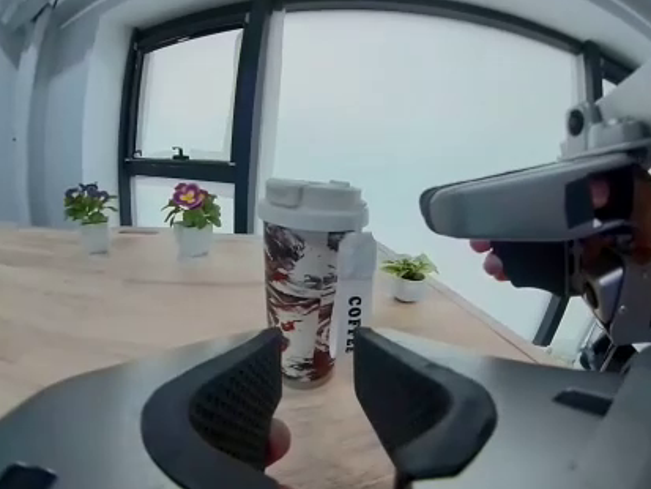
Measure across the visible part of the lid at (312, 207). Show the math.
Physical size ~ 3.0 cm
Edges: (312, 229), (314, 181)
Size in pixels = sqrt((314 - 312)**2 + (229 - 181)**2) = 48 px
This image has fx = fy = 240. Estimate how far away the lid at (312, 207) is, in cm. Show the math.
Depth = focal length * physical size / size in pixels = 240 * 3.0 / 48 = 15.0 cm
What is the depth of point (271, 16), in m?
0.960
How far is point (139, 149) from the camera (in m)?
1.298
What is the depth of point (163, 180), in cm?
127.7
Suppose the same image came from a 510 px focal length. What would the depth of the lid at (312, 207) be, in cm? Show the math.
Depth = focal length * physical size / size in pixels = 510 * 3.0 / 48 = 31.9 cm
